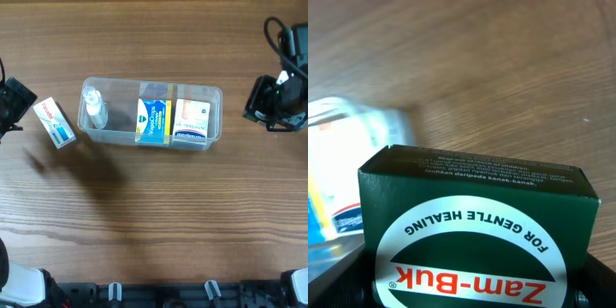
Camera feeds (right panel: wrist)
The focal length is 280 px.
Q1. What depth does the camera see the green Zam-Buk box at 477,223 at (inches)?
A1. 2.9

Q2. Can you tell how much farther the camera is from the spot at 597,97 than from the spot at 529,249 (inches)?
A2. 6.4

Q3. Looking at this photo, what's the depth of the spot at 353,180 (inches)?
A3. 10.1

Q4. The spot at 541,241 is how far from the camera (inches)?
A4. 2.9

Q5. How far does the spot at 357,244 lie from the point of view of this shot (inches)?
A5. 12.5

Q6. the spot at 428,284 further than 7 inches from cam
Reply YES or NO.
A6. NO

